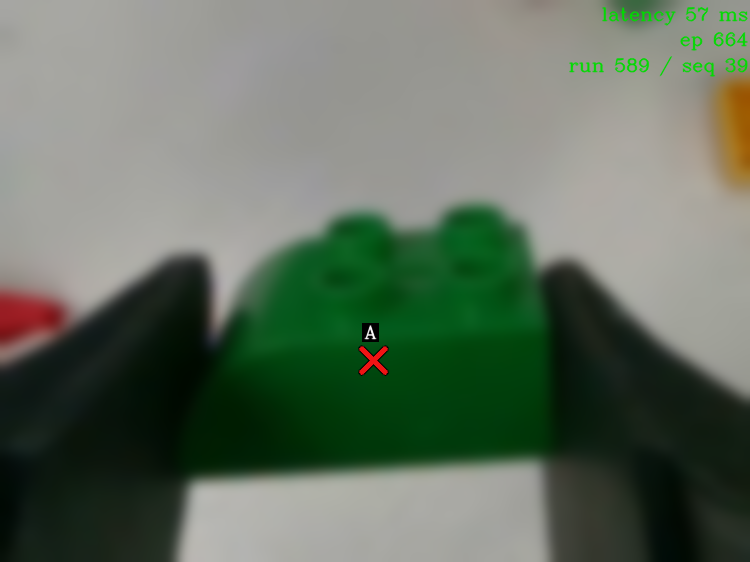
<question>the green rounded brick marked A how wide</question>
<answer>4.1 centimetres</answer>
